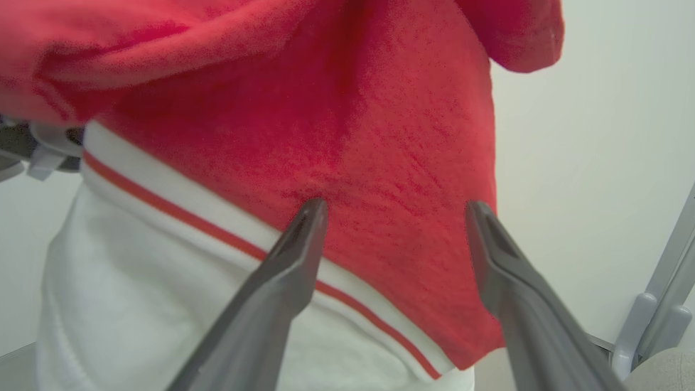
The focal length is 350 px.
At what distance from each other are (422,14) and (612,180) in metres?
0.787

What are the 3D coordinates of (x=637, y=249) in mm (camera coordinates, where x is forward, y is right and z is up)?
(682, 617, -118)

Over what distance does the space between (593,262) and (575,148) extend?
0.265m

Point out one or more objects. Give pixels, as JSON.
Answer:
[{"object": "garment", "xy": [369, 83]}]

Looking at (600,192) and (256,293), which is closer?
(256,293)

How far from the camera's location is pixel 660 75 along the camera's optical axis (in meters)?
0.588

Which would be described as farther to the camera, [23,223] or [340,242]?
[23,223]

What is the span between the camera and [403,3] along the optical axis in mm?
106

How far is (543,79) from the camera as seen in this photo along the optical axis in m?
0.715

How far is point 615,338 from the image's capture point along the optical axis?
748mm

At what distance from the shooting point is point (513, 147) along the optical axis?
792 mm

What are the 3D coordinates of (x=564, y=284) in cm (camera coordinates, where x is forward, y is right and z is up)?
(79.1, 51.8, -21.3)

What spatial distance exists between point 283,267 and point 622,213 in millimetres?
848

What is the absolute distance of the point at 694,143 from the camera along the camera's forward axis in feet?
1.903

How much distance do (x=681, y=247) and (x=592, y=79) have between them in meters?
0.387

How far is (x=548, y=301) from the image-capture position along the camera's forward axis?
0.071m

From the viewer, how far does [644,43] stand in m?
0.591

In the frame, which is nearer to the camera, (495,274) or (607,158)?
(495,274)
